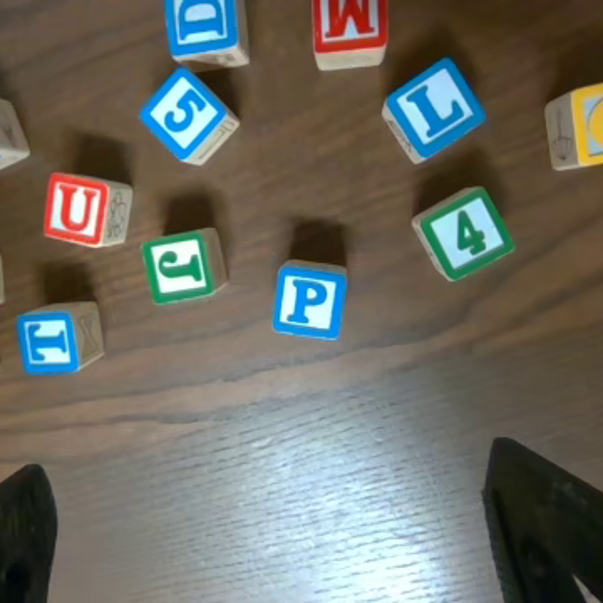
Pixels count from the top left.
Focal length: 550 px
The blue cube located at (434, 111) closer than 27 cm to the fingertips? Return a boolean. True
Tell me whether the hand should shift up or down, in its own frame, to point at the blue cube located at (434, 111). Up
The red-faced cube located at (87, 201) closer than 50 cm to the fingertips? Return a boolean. True
